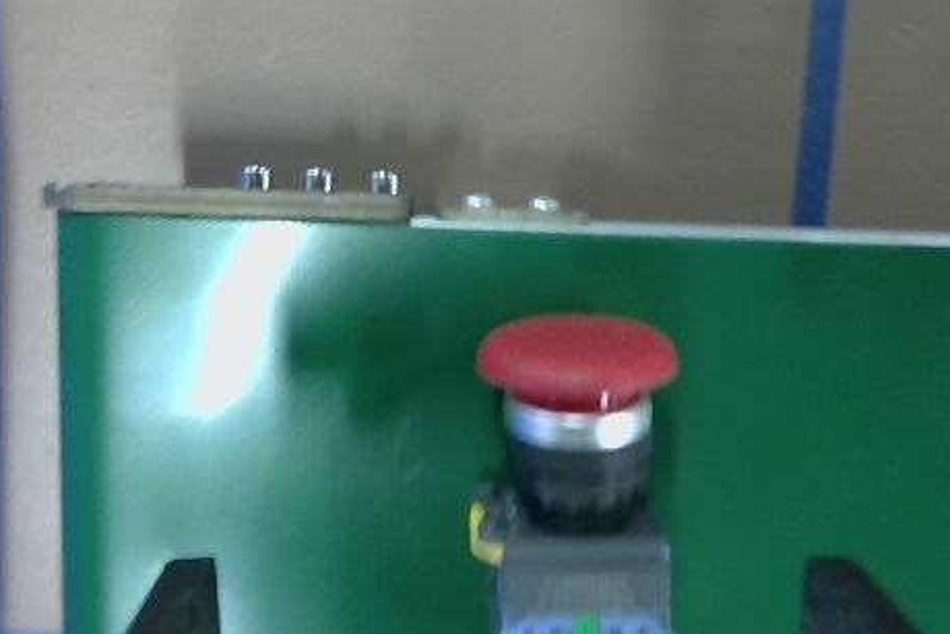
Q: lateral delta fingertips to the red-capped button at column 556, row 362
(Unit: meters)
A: 0.011 meters to the right
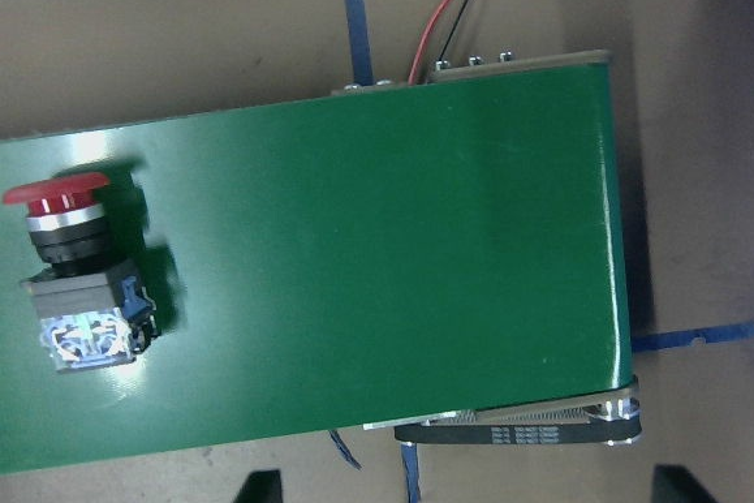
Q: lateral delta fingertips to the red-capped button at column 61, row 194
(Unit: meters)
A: 0.157 meters to the left
